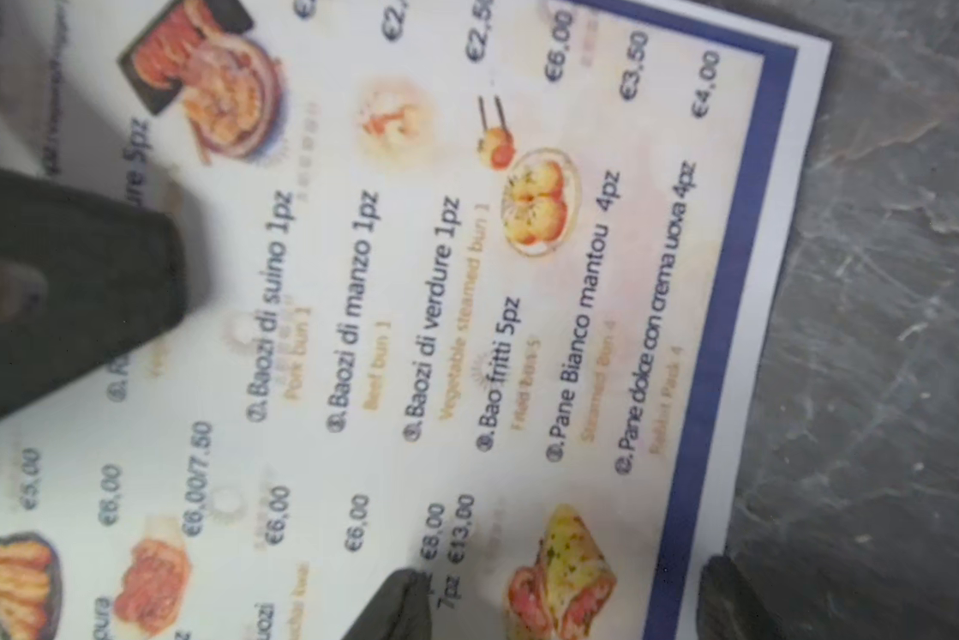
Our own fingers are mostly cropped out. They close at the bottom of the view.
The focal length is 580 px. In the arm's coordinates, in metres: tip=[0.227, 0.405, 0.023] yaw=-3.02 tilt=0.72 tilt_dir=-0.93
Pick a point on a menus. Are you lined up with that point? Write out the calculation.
Menus: at (470, 154)
Going straight down, the gripper lands at: (569, 607)
Offset right in the picture ≈ -0.010 m
Offset up in the picture ≈ 0.070 m
Picture right, in the arm's axes = (cos(yaw), sin(yaw)) = (cos(-3.02), sin(-3.02)) = (-0.993, -0.121)
Picture up, in the arm's axes = (-sin(yaw), cos(yaw)) = (0.121, -0.993)
Move = offset right * picture right + offset up * picture up = -0.010 * (-0.993, -0.121) + 0.070 * (0.121, -0.993) = (0.018, -0.068) m
Goal = tip + move = (0.227, 0.405) + (0.018, -0.068) = (0.245, 0.337) m
Length of the move = sqrt(0.018^2 + (-0.068)^2) = 0.070 m
Lined up (within 0.02 m)? 0.070 >= 0.02, so no
